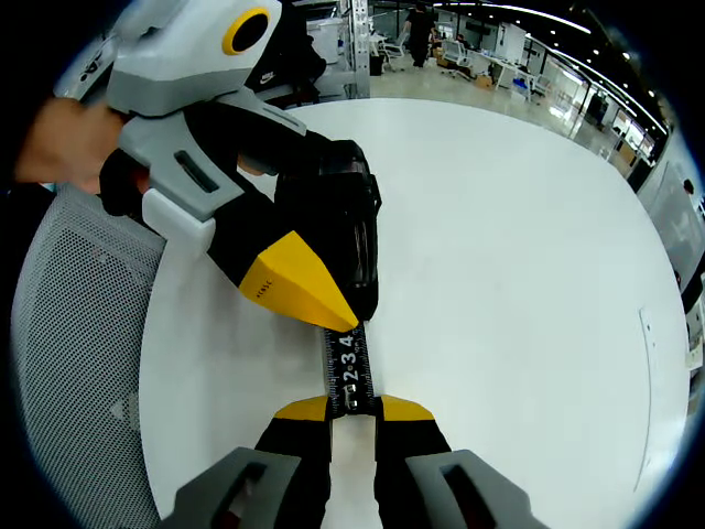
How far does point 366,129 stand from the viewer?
258 mm

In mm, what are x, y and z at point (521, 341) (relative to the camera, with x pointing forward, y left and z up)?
(130, -117, -42)

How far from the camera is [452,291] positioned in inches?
5.87

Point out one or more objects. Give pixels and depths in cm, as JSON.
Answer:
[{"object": "numbered blade", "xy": [349, 369], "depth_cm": 11.0}, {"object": "case", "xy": [336, 220], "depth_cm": 10.1}]

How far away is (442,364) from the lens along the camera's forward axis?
0.13 m

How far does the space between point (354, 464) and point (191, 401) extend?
12.3cm

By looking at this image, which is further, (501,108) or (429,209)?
(501,108)

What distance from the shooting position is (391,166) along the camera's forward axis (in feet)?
0.68

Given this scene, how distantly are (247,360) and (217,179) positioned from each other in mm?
113

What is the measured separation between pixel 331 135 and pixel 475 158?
183mm

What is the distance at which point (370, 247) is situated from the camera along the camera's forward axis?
4.35 inches

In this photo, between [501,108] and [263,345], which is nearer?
[263,345]

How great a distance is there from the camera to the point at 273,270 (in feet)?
0.27

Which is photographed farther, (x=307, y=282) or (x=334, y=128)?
(x=334, y=128)

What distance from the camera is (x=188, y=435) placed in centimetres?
11.1

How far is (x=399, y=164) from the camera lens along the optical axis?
208 millimetres

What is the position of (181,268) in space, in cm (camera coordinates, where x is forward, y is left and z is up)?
(17.4, 16.3, 1.2)
